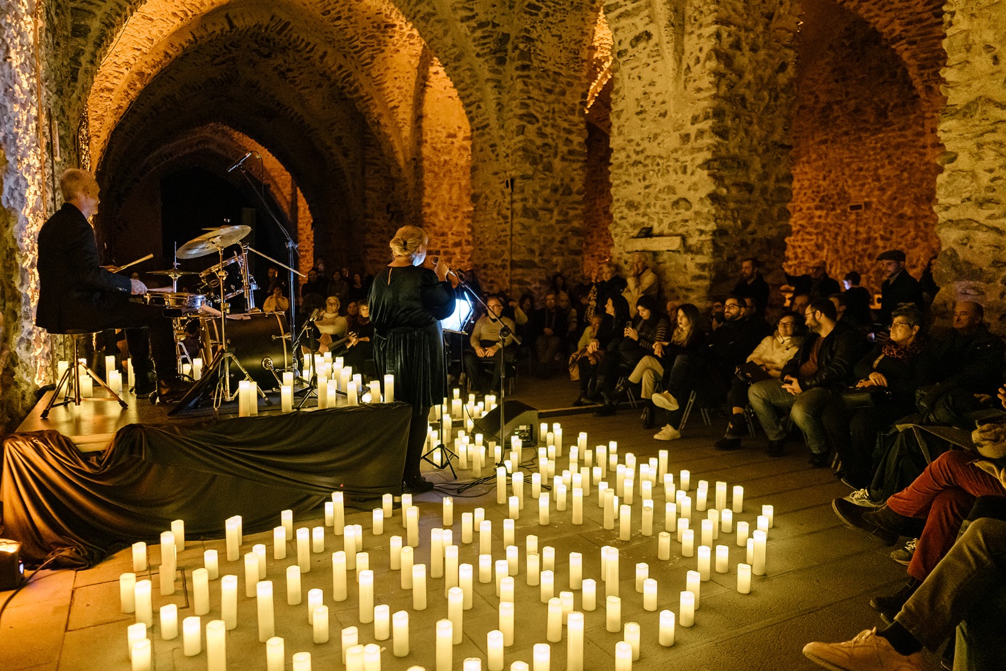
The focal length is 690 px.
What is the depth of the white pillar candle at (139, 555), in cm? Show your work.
Endpoints: (139, 541), (141, 571)
True span ≈ 14.6 cm
Span in pixels = √((141 − 139)² + (571 − 541)²) = 30 px
Depth = focal length × true span / span in pixels = 690 × 14.6 / 30 = 335.8 cm
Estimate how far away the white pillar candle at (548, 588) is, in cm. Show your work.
Endpoints: (547, 570), (547, 602)
True span ≈ 14.1 cm
Span in pixels = 602 − 570 = 32 px
Depth = focal length × true span / span in pixels = 690 × 14.1 / 32 = 304.0 cm
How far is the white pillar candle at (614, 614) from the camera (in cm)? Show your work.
Endpoints: (613, 595), (613, 633)
True span ≈ 14.8 cm
Span in pixels = 633 − 595 = 38 px
Depth = focal length × true span / span in pixels = 690 × 14.8 / 38 = 268.7 cm
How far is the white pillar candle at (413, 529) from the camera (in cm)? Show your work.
Endpoints: (413, 505), (413, 547)
True span ≈ 22.3 cm
Span in pixels = 547 − 505 = 42 px
Depth = focal length × true span / span in pixels = 690 × 22.3 / 42 = 366.4 cm
